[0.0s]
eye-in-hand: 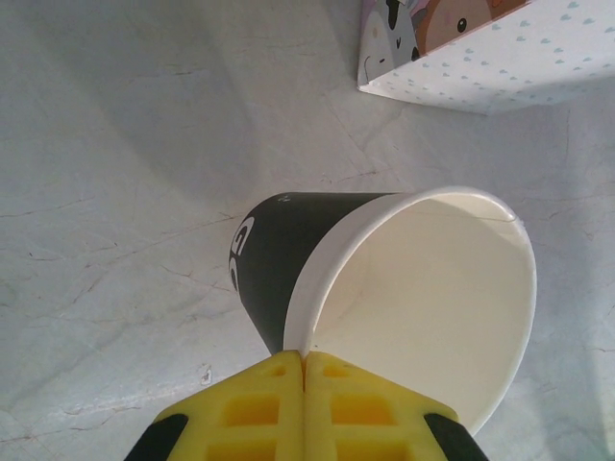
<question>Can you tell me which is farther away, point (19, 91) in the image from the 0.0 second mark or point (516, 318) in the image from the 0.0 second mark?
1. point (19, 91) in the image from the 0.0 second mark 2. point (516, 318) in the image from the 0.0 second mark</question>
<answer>1.</answer>
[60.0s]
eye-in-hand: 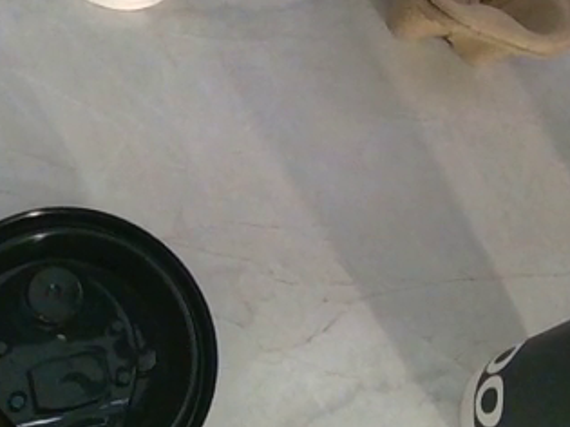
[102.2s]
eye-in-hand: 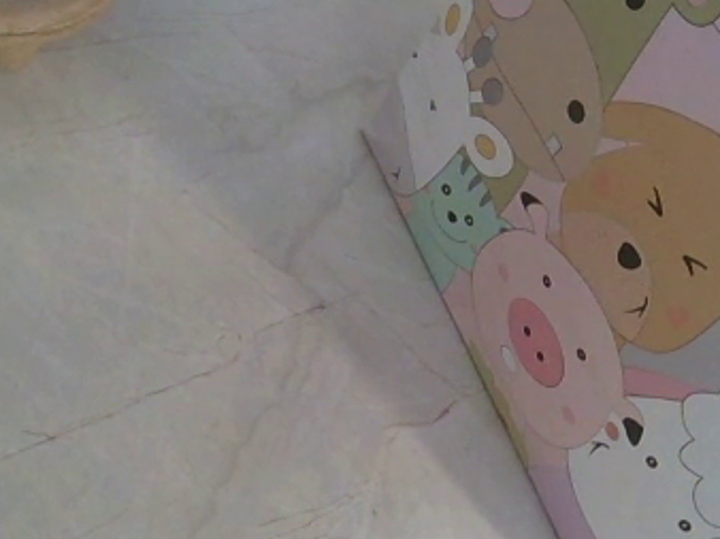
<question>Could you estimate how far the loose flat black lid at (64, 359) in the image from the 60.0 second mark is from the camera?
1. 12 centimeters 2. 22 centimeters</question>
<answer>2.</answer>
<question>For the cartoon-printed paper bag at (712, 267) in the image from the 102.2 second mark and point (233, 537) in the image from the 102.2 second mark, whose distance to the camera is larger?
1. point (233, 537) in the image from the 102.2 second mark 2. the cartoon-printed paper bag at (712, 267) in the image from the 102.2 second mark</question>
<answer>1.</answer>
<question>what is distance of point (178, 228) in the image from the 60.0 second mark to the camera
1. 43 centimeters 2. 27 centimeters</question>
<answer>2.</answer>
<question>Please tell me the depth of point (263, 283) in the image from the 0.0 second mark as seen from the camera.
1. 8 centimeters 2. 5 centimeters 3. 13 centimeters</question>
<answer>3.</answer>
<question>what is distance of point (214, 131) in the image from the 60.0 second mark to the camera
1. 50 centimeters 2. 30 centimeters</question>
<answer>2.</answer>
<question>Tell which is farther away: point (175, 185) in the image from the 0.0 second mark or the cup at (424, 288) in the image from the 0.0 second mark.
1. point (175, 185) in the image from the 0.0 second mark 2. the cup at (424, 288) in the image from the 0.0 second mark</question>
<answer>1.</answer>
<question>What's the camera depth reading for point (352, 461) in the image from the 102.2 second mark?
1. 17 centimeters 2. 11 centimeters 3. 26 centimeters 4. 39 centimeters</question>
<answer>3.</answer>
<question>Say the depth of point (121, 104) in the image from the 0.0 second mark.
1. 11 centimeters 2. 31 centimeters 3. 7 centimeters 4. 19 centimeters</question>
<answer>4.</answer>
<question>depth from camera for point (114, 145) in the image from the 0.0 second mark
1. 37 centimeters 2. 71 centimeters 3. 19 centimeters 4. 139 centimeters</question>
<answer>3.</answer>
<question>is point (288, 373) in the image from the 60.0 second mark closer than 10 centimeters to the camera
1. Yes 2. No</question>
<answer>2.</answer>
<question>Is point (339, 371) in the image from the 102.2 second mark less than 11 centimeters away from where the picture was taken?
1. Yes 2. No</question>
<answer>2.</answer>
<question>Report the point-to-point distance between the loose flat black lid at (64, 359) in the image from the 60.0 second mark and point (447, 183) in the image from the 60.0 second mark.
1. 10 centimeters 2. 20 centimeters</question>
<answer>2.</answer>
